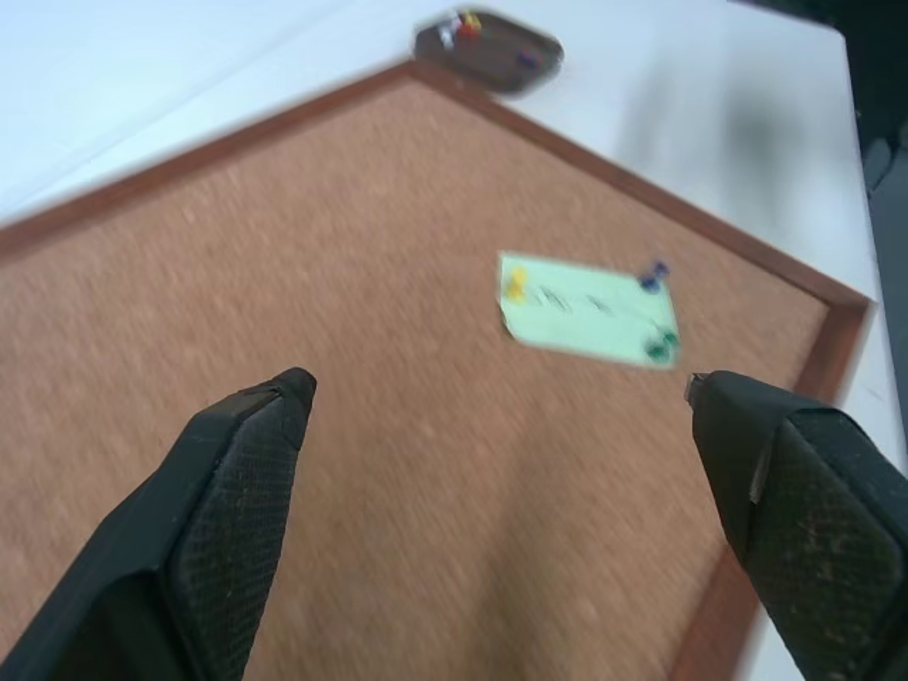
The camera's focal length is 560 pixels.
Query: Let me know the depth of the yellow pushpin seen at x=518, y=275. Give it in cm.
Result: The distance from the camera to the yellow pushpin seen at x=518, y=275 is 24.1 centimetres.
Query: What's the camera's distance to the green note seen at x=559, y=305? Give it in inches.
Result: Seen from the camera, the green note seen at x=559, y=305 lies at a depth of 9.2 inches.
